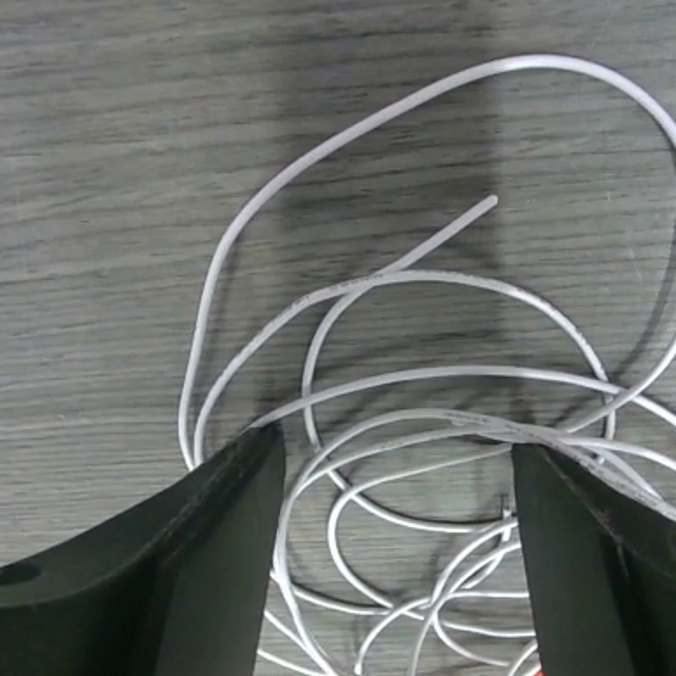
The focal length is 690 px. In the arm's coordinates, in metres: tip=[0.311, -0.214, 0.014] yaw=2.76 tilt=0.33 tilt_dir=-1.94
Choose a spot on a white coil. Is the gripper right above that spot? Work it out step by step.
White coil: pixel (445, 375)
Going straight down, the gripper lands at: (396, 443)
Gap right in the picture ≈ 0.010 m
Gap up in the picture ≈ 0.018 m
Picture right, in the arm's axes = (cos(yaw), sin(yaw)) = (cos(2.76), sin(2.76)) = (-0.928, 0.372)
Picture up, in the arm's axes = (-sin(yaw), cos(yaw)) = (-0.372, -0.928)
Move = gap right × picture right + gap up × picture up = 0.010 × (-0.928, 0.372) + 0.018 × (-0.372, -0.928) = (-0.016, -0.013) m
New position = tip + move = (0.311, -0.214) + (-0.016, -0.013) = (0.295, -0.227) m
Length of the move = √((-0.016)² + (-0.013)²) = 0.021 m
Lined up (within 0.02 m)? 0.021 ≥ 0.02, so no
